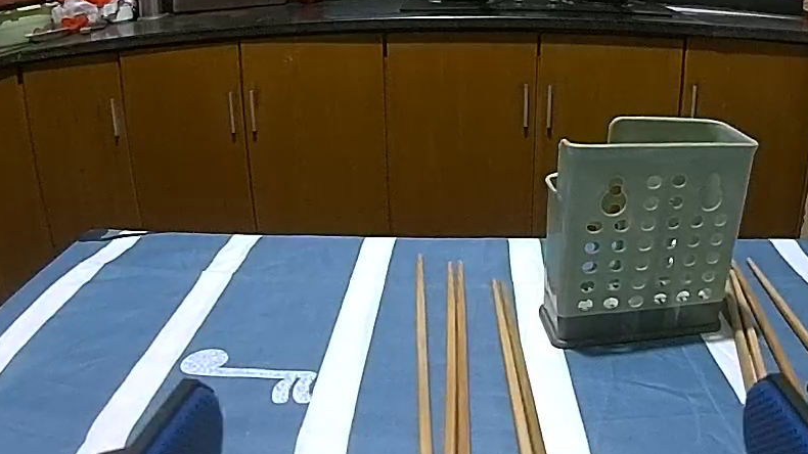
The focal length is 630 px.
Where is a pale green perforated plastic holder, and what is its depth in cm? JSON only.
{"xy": [642, 240], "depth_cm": 39.5}
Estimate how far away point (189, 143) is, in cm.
155.2
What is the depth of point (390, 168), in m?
1.599
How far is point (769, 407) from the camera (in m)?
0.108
